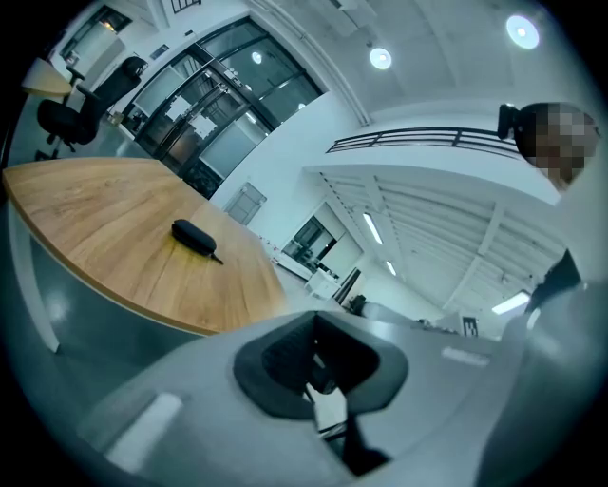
[request] Tell me the distance from the viewpoint to the case located at (x=192, y=237).
[reply] 0.35 m
[request] what is distance of the surface at (x=301, y=226) to the camera
[reply] 3.72 m
[request] Check which of the surface at (x=436, y=269) and the surface at (x=193, y=311) is farther from the camera.
[reply] the surface at (x=436, y=269)
[request] The surface at (x=349, y=129) to the surface at (x=301, y=226), how far?
[reply] 2.89 m
[request] what depth is the surface at (x=268, y=141) at
[reply] 2.63 m
